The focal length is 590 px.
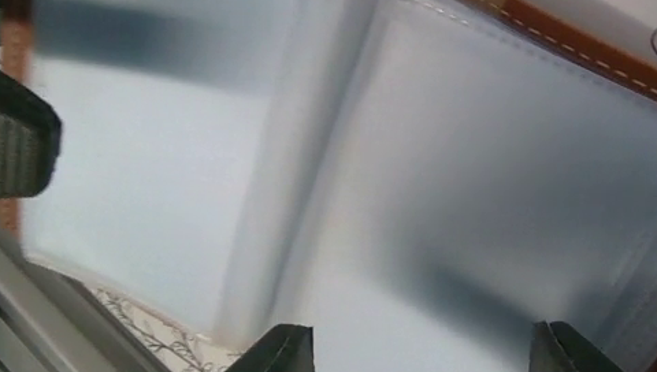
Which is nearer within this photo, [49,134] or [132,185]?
[49,134]

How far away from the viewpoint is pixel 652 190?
0.081 meters

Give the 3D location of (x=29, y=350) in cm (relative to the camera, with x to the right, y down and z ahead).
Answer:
(-11.8, 6.5, 26.0)

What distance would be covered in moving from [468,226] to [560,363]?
0.029 metres

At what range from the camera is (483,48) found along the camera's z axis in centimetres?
8.9

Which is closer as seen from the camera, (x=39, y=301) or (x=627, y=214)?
(x=627, y=214)

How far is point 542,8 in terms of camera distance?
0.298 feet

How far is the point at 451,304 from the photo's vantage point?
0.107 m

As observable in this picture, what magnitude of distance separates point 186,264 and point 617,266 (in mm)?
92

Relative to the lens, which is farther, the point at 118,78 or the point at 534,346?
the point at 118,78

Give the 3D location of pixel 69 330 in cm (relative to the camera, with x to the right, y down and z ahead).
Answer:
(-9.7, 5.4, 24.4)

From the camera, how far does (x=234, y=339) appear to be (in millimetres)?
145

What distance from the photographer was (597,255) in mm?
88

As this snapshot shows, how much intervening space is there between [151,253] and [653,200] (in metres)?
0.106

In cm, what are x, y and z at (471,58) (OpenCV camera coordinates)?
(2.3, -2.0, 9.1)

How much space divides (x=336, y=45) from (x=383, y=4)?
0.47 inches

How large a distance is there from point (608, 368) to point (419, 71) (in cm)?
5.3

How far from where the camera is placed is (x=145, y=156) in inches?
5.09

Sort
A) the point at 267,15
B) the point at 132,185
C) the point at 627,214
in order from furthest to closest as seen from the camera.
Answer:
the point at 132,185 > the point at 267,15 > the point at 627,214

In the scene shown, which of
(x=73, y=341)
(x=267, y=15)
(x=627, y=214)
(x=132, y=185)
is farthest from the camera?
(x=73, y=341)

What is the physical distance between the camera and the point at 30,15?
0.123 m

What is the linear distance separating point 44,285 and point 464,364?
7.79 inches

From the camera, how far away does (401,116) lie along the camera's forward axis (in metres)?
0.101
